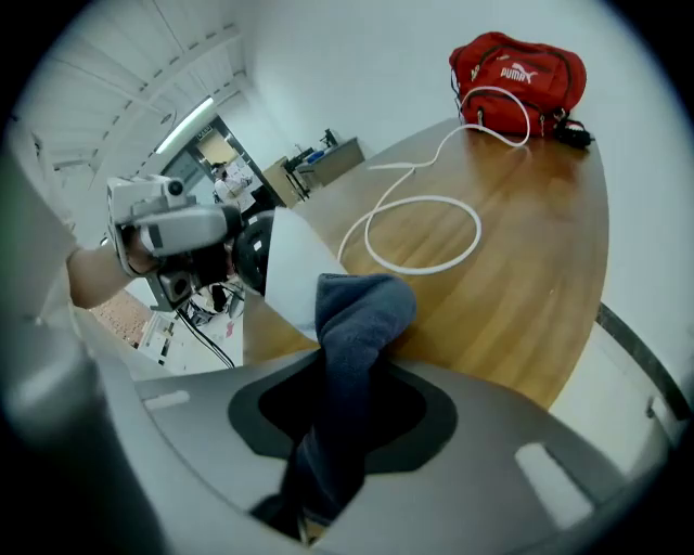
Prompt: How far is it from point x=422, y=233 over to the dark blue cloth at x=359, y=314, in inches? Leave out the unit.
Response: 5.3

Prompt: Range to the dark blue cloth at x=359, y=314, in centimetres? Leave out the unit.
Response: 9.6

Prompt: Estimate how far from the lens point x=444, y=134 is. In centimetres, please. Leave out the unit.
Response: 37.1

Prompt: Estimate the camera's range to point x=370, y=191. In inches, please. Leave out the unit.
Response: 12.4

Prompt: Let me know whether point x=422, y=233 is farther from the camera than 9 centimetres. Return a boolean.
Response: true

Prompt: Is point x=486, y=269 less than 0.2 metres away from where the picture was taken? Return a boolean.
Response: true

